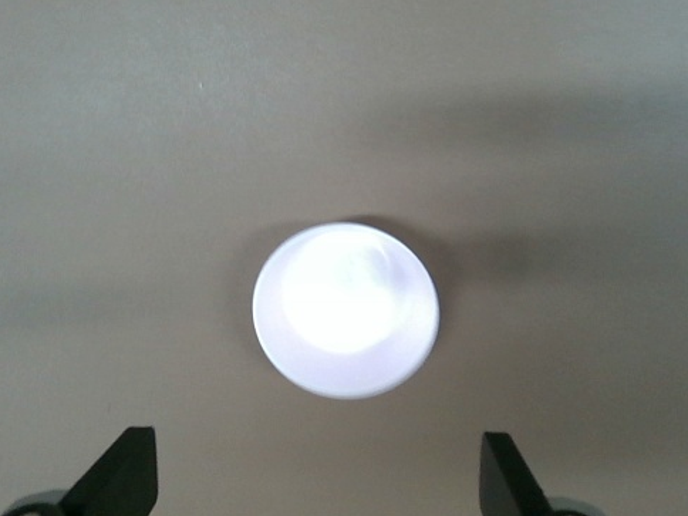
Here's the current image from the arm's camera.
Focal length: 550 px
For the point at 438,317 and the point at 141,375, whose distance to the camera is larger?
A. the point at 438,317 B. the point at 141,375
B.
i need the depth for the point at 148,472
A. 21.9 cm B. 9.9 cm C. 14.7 cm D. 6.6 cm
C.
What's the depth to the point at 122,265?
A. 370.7 cm B. 83.8 cm C. 39.9 cm D. 176.3 cm
C.
What's the distance to the point at 285,239 from the camera position?
A. 19.4 cm B. 39.0 cm
B.
How much distance separates the camera from the point at 617,358?
A. 39.9 cm B. 10.1 cm C. 20.1 cm D. 5.1 cm
A.
